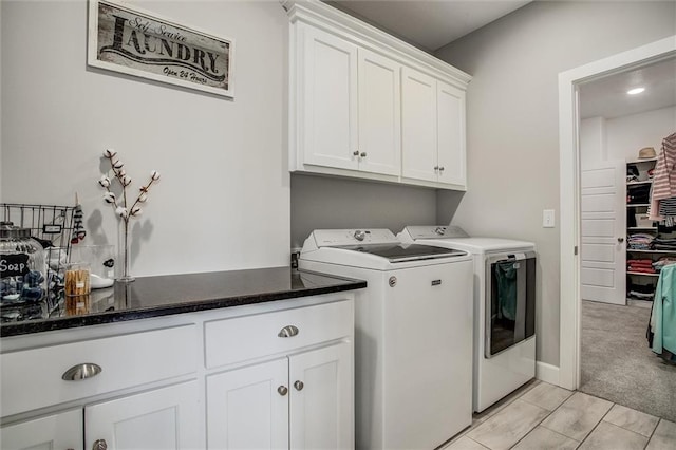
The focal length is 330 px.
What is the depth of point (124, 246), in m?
1.42
